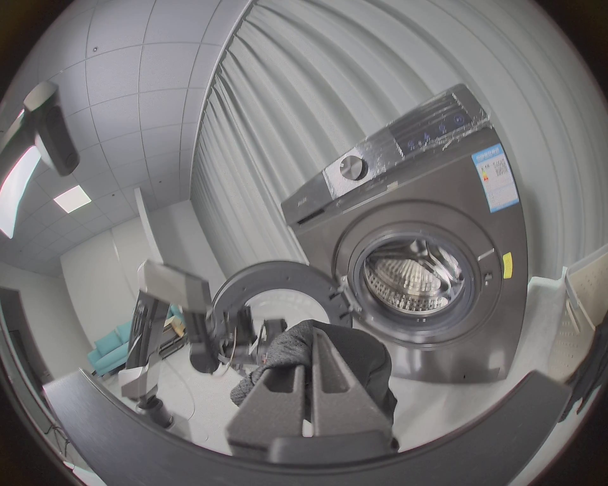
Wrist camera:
- Does the gap between the lens and point <427, 292> exceed 55 inches?
- no
- Is it the case that point <333, 210> lies farther from the camera than point <210, 193>?
- no
- What's the 3D distance point <261, 140> to point <444, 197> (inches)? No need to be exact.
- about 53 inches
- Estimate the distance between the camera and point <404, 216>. I need it in inches. No need to be exact.
- about 13 inches
- Work out how far point <405, 158> is from the camera's viewpoint. I need it in inches. No need to be exact.
- about 10 inches
- Work out how far point <444, 197> is from the camera's viewpoint. I need it in inches. No need to be exact.
- about 10 inches
- Depth reading at point <261, 140> (inches)? No need to be exact.
- about 47 inches
